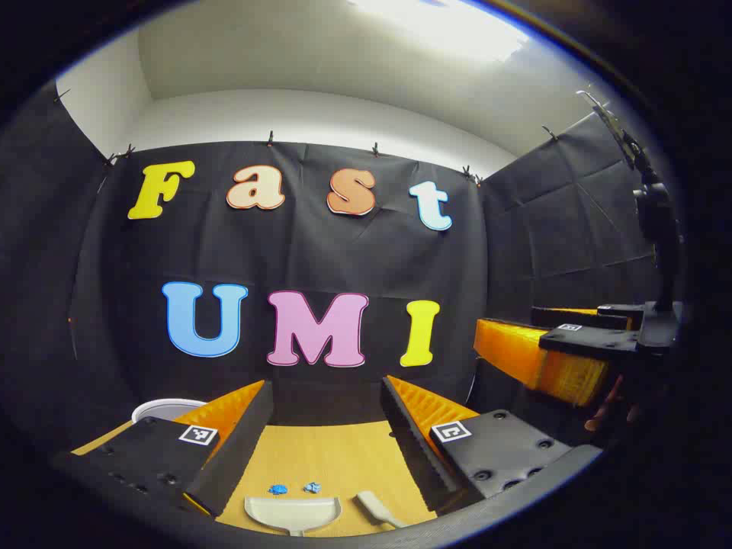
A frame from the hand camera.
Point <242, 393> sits four inches from the camera.
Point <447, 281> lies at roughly thirty-five inches from the camera.
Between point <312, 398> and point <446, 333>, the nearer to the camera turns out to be point <312, 398>.
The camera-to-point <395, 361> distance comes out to thirty-two inches.
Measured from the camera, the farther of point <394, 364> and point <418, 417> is point <394, 364>.
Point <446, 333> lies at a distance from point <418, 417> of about thirty-four inches.
